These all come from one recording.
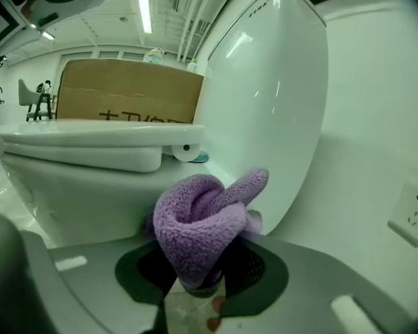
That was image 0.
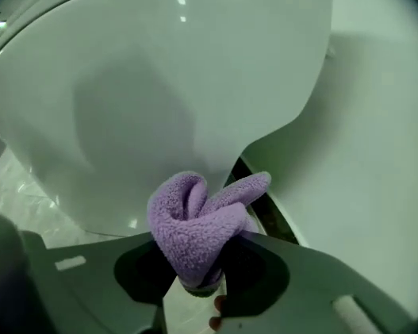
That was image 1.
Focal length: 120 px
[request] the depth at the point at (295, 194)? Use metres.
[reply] 0.247 meters.
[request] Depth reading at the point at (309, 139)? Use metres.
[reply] 0.213 meters.
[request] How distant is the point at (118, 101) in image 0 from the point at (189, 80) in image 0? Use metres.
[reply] 0.274 meters.
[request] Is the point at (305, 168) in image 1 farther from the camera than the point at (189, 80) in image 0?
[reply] No.
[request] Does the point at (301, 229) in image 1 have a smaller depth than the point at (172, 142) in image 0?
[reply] No.
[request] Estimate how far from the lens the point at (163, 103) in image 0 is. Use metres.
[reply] 0.395 meters.
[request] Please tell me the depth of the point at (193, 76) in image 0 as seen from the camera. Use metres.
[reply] 0.391 meters.
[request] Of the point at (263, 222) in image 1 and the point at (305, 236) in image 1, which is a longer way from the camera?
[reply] The point at (263, 222) in image 1.
